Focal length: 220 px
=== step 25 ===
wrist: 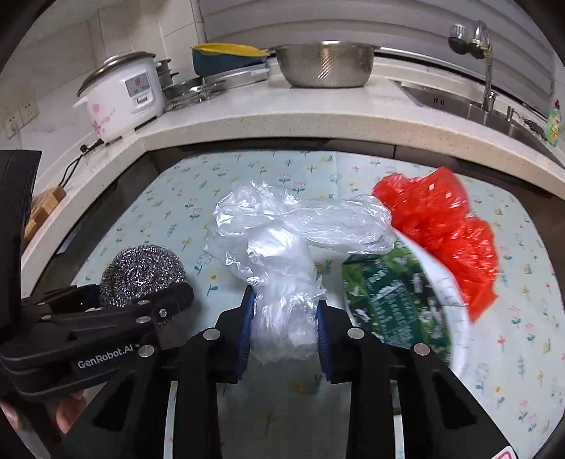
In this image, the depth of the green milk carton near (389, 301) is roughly 11.6 centimeters.
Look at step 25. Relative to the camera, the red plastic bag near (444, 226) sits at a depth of 12.5 centimeters.
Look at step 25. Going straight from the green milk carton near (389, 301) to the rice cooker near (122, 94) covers 63.8 centimeters.
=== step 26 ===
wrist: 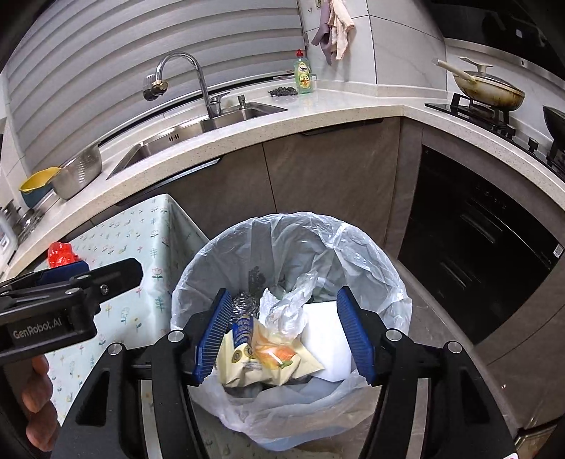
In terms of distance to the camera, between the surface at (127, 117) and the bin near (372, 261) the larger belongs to the surface at (127, 117).
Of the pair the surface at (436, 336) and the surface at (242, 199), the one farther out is the surface at (436, 336).
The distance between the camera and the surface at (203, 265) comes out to 25.6 centimeters.
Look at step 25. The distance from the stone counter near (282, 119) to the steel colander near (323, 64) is 21.6 centimeters.
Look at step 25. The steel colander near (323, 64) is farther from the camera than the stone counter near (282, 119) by 6.5 centimeters.
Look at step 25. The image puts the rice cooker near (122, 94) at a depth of 35.8 centimeters.
